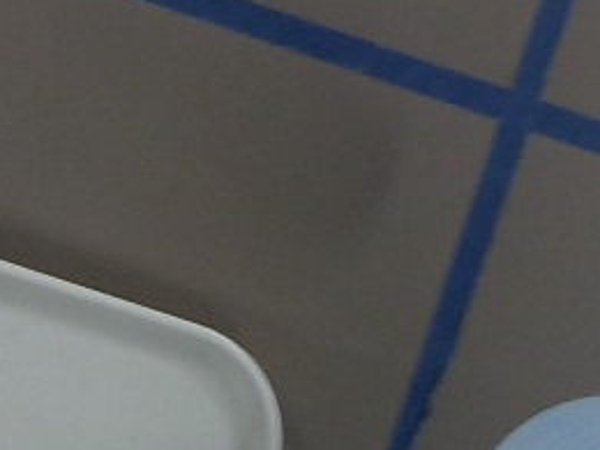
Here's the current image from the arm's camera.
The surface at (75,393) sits 31.6 cm from the camera.
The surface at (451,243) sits 32.1 cm from the camera.
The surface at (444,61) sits 31.8 cm from the camera.
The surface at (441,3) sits 31.7 cm from the camera.
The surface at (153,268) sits 31.7 cm from the camera.
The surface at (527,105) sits 31.9 cm from the camera.
